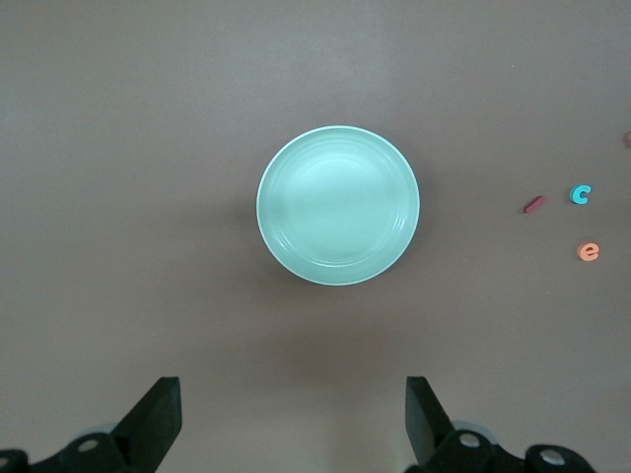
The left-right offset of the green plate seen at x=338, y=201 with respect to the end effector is thirty-five millimetres to the right.
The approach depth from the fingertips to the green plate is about three hundred twenty-six millimetres.
